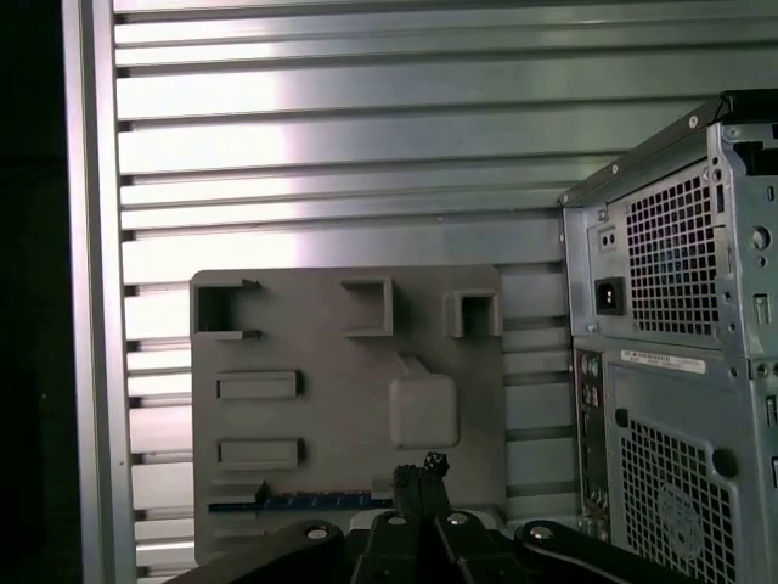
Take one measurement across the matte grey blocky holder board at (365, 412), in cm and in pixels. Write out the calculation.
Actual span ≈ 21.7 cm
Opposite edges: (194, 416), (504, 409)
Span in pixels = √((504 − 194)² + (416 − 409)²) = 310 px
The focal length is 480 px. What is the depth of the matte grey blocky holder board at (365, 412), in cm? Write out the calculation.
Distance = focal length × actual span / span in pixels = 480 × 21.7 / 310 = 33.6 cm
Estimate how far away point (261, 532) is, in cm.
32.9
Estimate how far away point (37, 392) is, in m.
1.100
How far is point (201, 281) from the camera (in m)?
0.299
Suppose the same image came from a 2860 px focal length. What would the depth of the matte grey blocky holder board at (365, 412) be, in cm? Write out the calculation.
Distance = focal length × actual span / span in pixels = 2860 × 21.7 / 310 = 200.2 cm
